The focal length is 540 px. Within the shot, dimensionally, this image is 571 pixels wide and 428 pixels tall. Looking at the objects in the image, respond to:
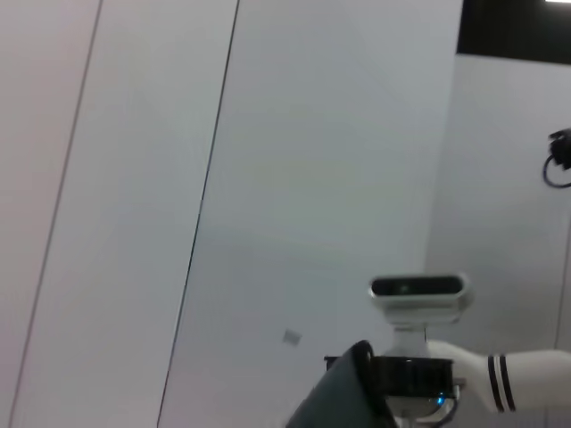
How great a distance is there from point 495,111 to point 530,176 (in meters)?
0.209

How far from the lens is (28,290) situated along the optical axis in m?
0.574

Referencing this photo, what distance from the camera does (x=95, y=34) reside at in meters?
0.644

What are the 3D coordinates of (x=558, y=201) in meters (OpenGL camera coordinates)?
(0.743, 0.038, -1.465)

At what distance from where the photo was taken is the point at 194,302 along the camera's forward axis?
2.799 ft

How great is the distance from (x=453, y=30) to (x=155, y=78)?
49.9 cm

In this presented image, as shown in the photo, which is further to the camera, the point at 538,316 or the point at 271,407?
the point at 538,316

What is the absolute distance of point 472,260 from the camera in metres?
1.445

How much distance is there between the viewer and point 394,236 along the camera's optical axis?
0.867 meters

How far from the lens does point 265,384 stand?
844mm

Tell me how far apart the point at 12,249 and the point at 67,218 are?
7.7cm

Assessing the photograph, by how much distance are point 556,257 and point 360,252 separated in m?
0.831

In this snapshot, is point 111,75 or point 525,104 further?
point 525,104

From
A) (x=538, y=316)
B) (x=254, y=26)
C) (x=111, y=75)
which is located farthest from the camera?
(x=538, y=316)

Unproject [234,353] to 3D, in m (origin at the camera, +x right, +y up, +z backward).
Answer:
(-0.071, -0.214, -0.849)

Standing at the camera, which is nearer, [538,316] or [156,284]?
[156,284]

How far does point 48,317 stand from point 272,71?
1.723 feet

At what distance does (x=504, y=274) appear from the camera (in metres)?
1.440

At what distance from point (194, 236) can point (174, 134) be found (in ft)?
0.548

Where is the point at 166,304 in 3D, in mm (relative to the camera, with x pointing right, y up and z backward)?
(-168, -131, -809)

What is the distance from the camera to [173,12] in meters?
0.771

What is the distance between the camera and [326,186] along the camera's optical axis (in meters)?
0.878

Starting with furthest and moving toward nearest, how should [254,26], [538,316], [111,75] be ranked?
[538,316] → [254,26] → [111,75]
